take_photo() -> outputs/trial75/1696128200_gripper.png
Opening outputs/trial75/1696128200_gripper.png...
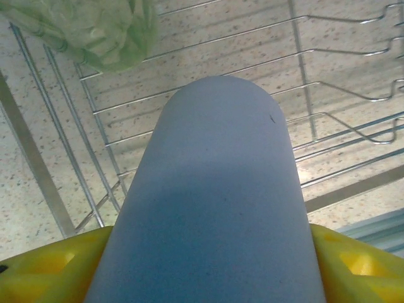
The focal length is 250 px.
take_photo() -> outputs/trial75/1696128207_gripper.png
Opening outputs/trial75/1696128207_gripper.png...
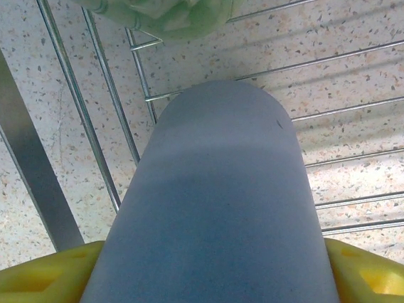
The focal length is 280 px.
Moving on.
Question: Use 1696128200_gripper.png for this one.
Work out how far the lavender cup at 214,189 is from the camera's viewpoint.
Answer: 0.07 m

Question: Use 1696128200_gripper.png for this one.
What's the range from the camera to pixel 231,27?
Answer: 0.24 m

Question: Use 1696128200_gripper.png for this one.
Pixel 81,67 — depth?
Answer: 0.22 m

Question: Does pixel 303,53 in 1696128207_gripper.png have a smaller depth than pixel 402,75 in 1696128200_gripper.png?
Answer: yes

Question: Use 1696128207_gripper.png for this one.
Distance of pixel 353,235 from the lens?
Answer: 0.21 m

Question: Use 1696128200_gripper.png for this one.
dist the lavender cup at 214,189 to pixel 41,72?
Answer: 0.23 m

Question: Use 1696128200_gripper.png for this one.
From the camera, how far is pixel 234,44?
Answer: 0.24 m

